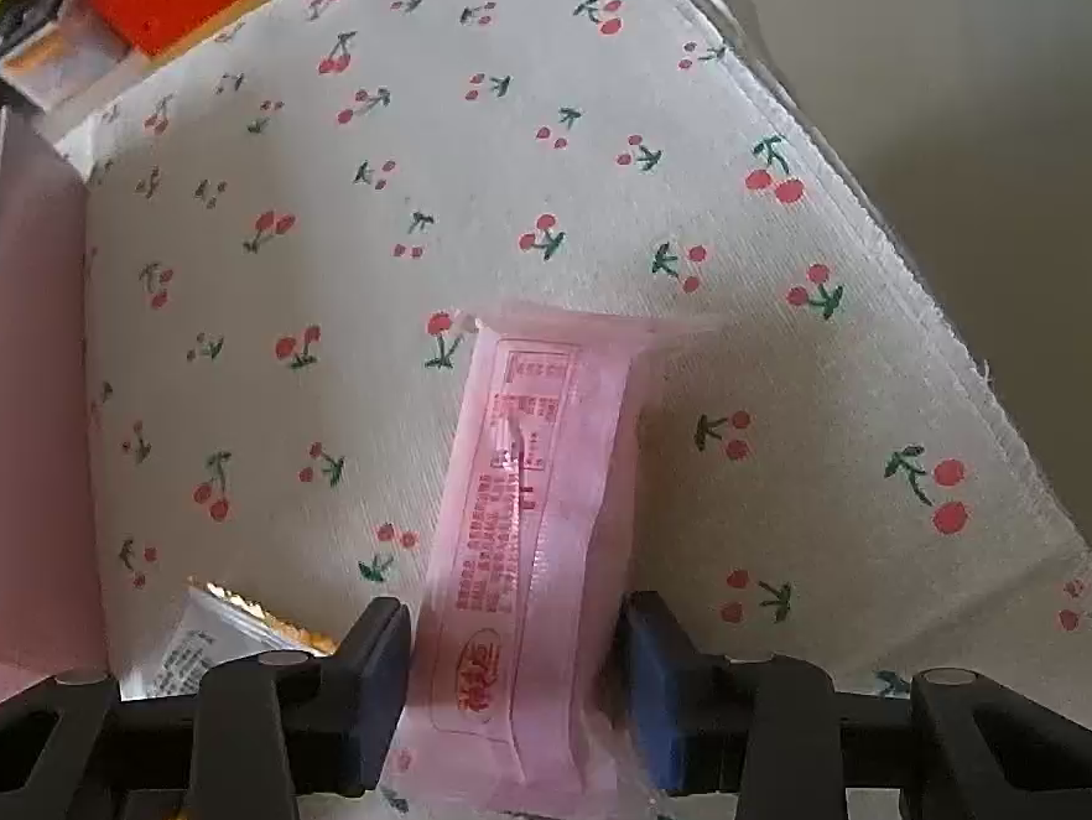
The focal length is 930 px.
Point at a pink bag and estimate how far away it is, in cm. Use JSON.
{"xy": [529, 571], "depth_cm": 13.3}
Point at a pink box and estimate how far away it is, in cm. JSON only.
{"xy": [6, 186], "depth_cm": 25.3}
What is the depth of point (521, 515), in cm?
13.7
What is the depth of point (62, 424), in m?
0.236
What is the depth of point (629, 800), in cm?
14.8
